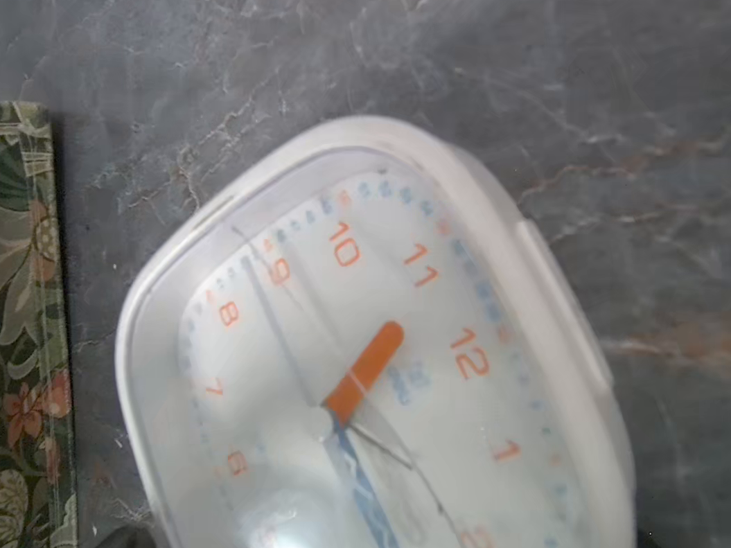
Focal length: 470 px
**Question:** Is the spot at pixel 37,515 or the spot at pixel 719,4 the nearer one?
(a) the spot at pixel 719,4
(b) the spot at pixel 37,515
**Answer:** a

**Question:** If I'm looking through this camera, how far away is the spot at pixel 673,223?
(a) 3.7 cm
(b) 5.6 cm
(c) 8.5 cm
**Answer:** c

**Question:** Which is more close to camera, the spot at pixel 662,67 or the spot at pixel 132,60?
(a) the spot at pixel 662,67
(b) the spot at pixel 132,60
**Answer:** a

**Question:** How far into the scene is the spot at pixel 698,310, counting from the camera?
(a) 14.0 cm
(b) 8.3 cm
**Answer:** b

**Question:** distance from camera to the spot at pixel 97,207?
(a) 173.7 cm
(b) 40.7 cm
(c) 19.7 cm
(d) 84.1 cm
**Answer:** c

